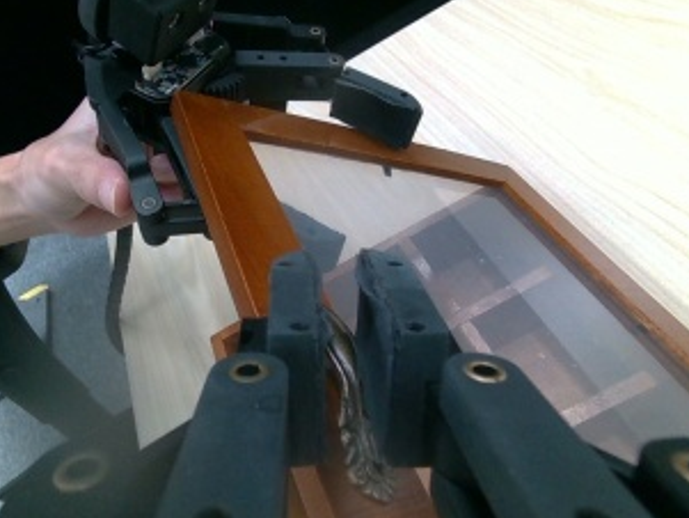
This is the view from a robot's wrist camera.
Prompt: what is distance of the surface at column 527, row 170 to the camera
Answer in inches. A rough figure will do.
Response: 14 in or so.

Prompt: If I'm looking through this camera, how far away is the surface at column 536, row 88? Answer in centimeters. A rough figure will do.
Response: The camera is 41 cm from the surface at column 536, row 88.

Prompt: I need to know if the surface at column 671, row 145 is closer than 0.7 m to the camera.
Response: yes

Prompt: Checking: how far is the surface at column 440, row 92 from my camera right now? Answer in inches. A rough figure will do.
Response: Estimated at 17 in.

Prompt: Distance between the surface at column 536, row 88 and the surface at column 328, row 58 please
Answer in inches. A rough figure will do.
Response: Roughly 10 in in a straight line.

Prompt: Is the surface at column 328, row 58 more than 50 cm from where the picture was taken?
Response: no

